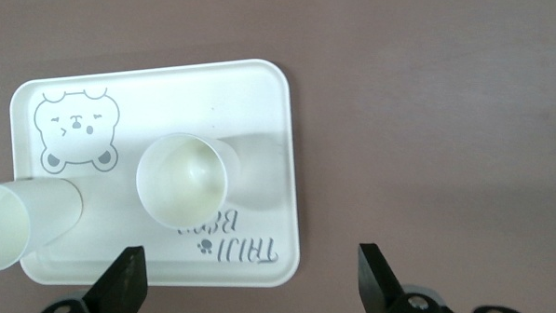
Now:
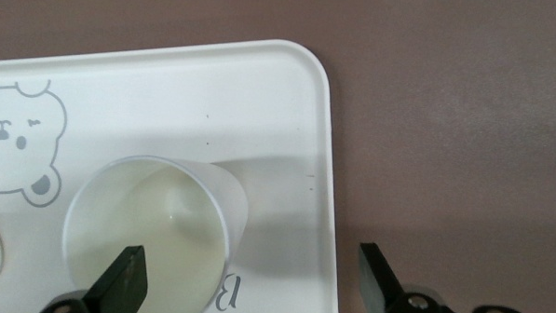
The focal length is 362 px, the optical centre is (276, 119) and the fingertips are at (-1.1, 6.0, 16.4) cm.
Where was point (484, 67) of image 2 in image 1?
[388, 72]
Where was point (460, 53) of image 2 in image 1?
[373, 64]
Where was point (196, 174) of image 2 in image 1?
[211, 145]
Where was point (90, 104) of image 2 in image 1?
[135, 103]
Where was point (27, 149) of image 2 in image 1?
[94, 134]
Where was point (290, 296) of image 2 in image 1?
[268, 222]
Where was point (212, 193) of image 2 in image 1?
[220, 156]
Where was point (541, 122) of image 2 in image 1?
[424, 107]
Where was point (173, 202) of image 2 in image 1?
[192, 164]
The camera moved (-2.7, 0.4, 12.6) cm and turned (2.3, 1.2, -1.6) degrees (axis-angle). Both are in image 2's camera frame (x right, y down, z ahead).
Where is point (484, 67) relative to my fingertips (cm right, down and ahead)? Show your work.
Same point in image 1: (388, 72)
Lens distortion: small
Without the rotation = (388, 72) rotated by (-2.3, -1.2, 1.6) degrees = (380, 90)
Shift in x = 380 - 484 = -104 px
Pixels from centre = 380 - 276 = 104 px
Depth = (focal length * move right - pixels from centre * move ahead) / shift = (362 * (-2.7) - 104 * 12.6) / (-104) = (-977.4 - 1310.4) / (-104) = -2287.8 / (-104) = 22.0 cm
Right of the camera: about 12.8 cm
Down from the camera: about -3.2 cm
Offset = (right, down, depth) - fingertips = (12.8, -3.2, 22.0) - (-1.1, 6.0, 16.4) = (13.9, -9.2, 5.6) cm
Would the fingertips close on that exact spot? no
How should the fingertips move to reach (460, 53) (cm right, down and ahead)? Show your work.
Same point in image 1: (373, 64)
Lens distortion: small
Without the rotation = (373, 64) rotated by (-2.3, -1.2, 1.6) degrees = (366, 82)
Shift in x = 366 - 460 = -94 px
Pixels from centre = 366 - 276 = 90 px
Depth = (focal length * move right - pixels from centre * move ahead) / shift = (362 * (-2.7) - 90 * 12.6) / (-94) = (-977.4 - 1134) / (-94) = -2111.4 / (-94) = 22.5 cm
Right of the camera = (x - centre x) * depth / focal length = (460 - 276) * 22.5 / 362 = 11.4 cm
Down from the camera = (y - centre y) * depth / focal length = (53 - 119) * 22.5 / 362 = -4.1 cm
Offset = (right, down, depth) - fingertips = (11.4, -4.1, 22.5) - (-1.1, 6.0, 16.4) = (12.5, -10.1, 6.1) cm
Would the fingertips close on that exact spot? no
